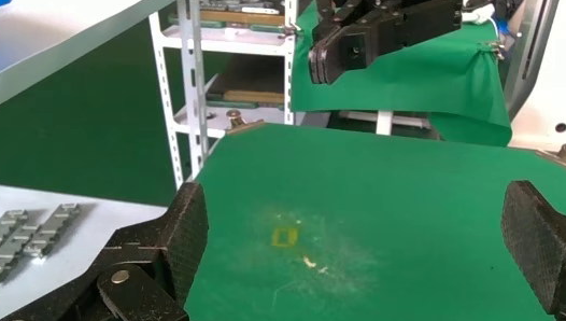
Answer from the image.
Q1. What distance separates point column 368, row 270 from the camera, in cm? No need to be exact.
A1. 54

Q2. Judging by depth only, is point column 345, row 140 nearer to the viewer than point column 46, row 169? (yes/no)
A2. yes

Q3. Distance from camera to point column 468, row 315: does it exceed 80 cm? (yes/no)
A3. no

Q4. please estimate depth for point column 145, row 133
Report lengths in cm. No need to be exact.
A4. 220

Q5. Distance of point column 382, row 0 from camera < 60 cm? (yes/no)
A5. yes

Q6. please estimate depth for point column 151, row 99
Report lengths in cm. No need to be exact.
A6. 248

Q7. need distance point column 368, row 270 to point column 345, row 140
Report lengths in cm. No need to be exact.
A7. 29

